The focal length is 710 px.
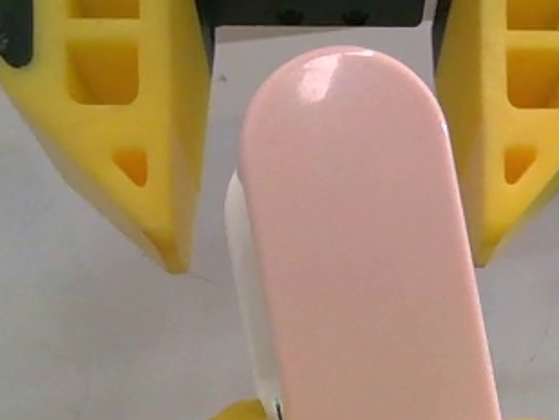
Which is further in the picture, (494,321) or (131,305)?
(131,305)

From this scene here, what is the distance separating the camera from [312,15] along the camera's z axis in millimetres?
169

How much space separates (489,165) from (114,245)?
385 millimetres

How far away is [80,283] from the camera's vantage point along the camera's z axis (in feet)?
1.467

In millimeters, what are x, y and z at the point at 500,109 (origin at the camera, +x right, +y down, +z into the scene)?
(35, -16, 108)

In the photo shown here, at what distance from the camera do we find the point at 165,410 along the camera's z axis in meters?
0.355

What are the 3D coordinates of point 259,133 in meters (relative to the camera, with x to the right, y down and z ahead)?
(-0.002, -0.008, 0.072)

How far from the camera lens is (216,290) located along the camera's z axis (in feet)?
1.354

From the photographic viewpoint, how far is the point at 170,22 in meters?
0.116

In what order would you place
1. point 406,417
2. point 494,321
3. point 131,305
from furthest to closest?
point 131,305 > point 494,321 > point 406,417

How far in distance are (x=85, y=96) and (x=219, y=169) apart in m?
0.390

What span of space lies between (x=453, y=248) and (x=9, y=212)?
49.9cm

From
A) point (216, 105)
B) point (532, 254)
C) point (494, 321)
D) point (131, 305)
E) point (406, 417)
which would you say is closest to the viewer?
point (406, 417)

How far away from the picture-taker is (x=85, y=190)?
0.384ft

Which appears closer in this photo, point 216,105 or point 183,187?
point 183,187

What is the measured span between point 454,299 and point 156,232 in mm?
53

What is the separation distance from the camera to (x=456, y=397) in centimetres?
7.1

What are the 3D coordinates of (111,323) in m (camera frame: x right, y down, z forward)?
(-0.091, 0.062, 0.413)

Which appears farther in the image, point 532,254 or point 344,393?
point 532,254

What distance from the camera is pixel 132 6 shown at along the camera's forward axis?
0.390ft

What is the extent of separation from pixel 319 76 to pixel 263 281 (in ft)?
0.070

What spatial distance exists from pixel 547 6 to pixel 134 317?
1.104 feet

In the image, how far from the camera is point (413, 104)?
0.072 metres
